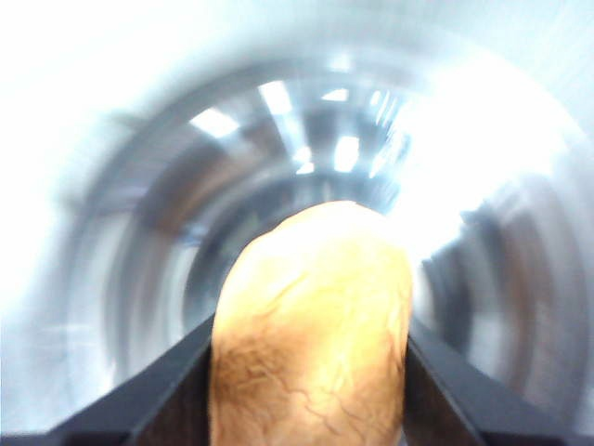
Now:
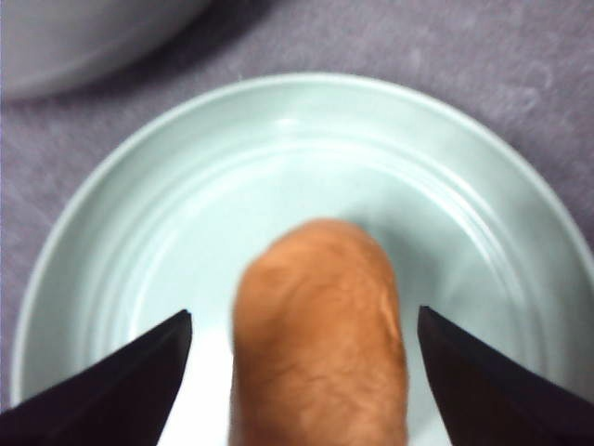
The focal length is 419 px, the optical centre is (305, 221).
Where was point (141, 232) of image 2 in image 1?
out of view
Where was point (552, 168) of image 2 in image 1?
out of view
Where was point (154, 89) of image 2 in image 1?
out of view
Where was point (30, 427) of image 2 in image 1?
on the gripper
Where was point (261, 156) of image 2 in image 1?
out of view
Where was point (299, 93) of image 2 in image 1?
out of view
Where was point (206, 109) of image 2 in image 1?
out of view
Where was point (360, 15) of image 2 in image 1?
out of view
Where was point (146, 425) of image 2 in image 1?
on the gripper
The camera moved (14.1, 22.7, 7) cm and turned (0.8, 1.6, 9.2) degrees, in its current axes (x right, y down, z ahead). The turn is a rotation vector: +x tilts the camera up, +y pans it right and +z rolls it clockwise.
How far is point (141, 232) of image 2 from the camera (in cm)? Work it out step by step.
Match in image 1: out of view, so can't triangulate
Depth ≈ 17.0 cm
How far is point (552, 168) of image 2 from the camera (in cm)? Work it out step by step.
Match in image 1: out of view, so can't triangulate
Depth ≈ 16.5 cm
